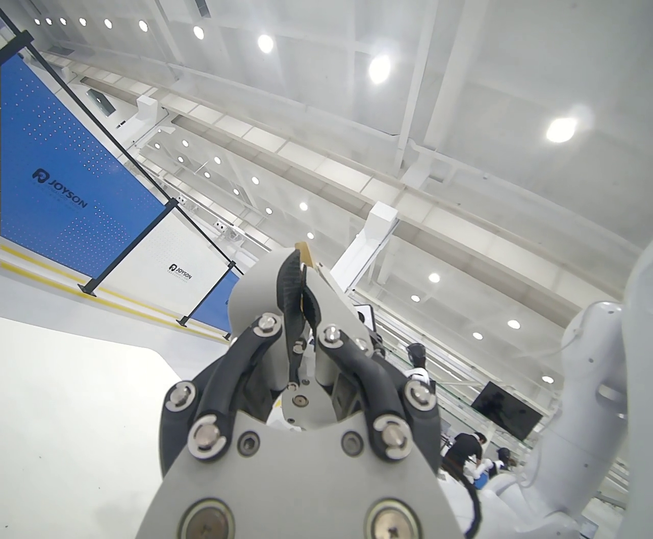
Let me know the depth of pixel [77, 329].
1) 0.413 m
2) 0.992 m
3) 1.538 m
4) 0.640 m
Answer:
3
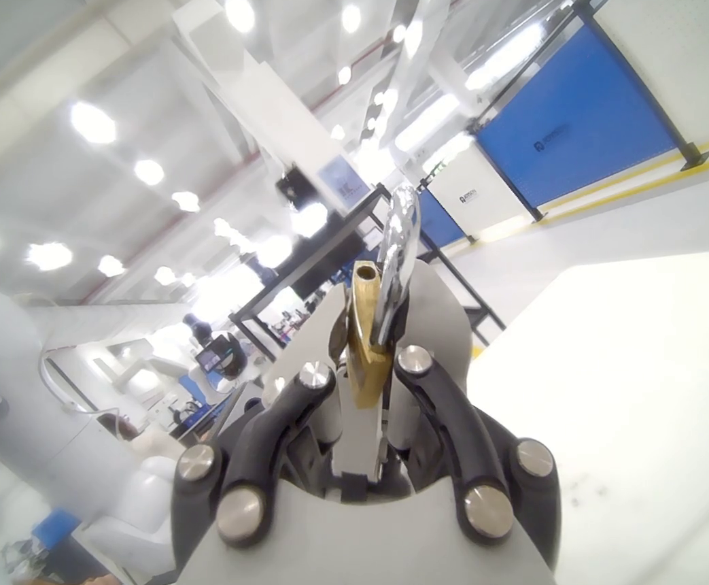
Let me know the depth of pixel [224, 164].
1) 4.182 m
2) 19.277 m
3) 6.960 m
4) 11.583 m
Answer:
1
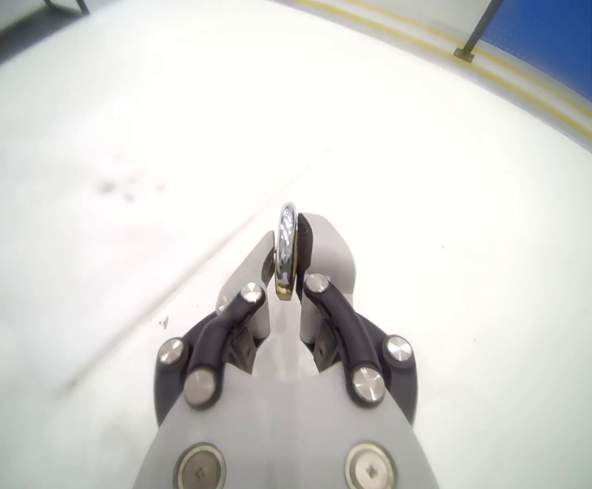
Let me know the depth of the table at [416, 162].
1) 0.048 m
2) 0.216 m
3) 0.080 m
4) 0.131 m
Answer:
2
